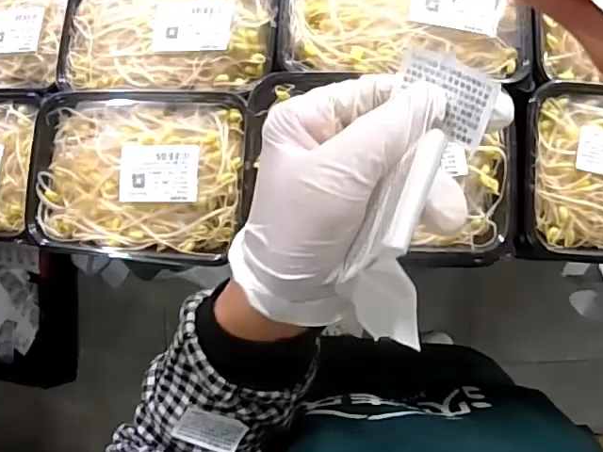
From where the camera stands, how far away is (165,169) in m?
0.407

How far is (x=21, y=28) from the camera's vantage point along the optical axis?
1.491 ft

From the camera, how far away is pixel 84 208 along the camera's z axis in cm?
42.7

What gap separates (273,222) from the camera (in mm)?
230

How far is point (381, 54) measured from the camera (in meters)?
0.399

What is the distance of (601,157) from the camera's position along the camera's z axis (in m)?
0.355

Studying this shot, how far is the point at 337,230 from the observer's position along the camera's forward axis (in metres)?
0.217

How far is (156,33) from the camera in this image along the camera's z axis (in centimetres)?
42.1

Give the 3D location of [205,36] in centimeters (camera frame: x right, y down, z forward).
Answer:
(-7.4, -14.1, 41.7)

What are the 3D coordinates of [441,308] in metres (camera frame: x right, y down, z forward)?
(0.364, 0.219, 1.492)

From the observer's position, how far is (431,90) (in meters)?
0.213
